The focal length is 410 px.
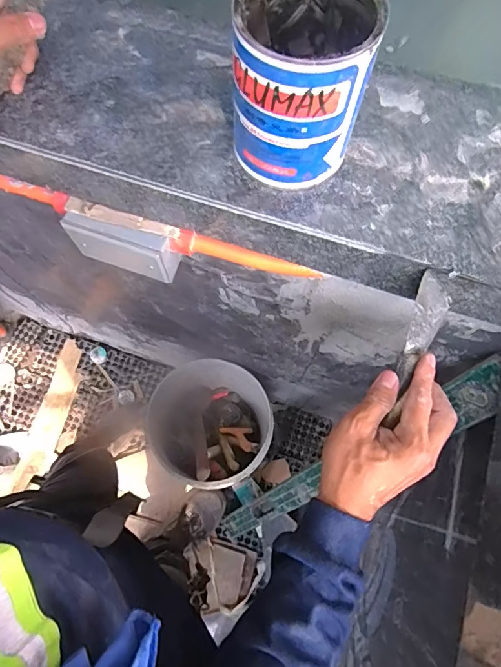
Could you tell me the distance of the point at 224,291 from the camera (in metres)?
0.610

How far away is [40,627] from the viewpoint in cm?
25.1

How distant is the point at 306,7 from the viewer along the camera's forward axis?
30.5 centimetres

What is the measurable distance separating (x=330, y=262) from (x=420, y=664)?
546 mm

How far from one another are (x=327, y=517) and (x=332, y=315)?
28.4cm

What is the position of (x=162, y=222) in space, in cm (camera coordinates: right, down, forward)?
(-9.1, -11.5, 42.0)

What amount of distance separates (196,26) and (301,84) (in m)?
0.245

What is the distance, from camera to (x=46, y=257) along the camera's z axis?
0.758 metres

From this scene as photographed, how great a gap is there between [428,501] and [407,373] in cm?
41.3

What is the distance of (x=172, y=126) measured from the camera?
0.380 m

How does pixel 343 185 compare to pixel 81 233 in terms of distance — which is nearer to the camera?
pixel 343 185

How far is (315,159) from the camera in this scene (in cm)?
32.8

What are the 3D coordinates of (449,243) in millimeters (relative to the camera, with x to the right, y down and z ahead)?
(165, -75, 346)

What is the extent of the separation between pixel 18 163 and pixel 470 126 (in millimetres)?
436

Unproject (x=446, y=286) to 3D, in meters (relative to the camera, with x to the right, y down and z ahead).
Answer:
(0.167, -0.040, 0.359)

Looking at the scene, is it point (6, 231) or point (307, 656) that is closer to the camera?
point (307, 656)

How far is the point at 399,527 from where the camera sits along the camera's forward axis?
0.753m

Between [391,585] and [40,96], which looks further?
[391,585]

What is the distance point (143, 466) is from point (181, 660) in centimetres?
94.7

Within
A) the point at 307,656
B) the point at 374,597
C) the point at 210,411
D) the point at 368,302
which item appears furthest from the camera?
the point at 210,411

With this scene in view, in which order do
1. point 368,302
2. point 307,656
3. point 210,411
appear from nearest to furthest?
point 307,656
point 368,302
point 210,411

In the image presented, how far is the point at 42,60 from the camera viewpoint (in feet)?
1.310

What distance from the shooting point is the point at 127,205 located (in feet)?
1.356
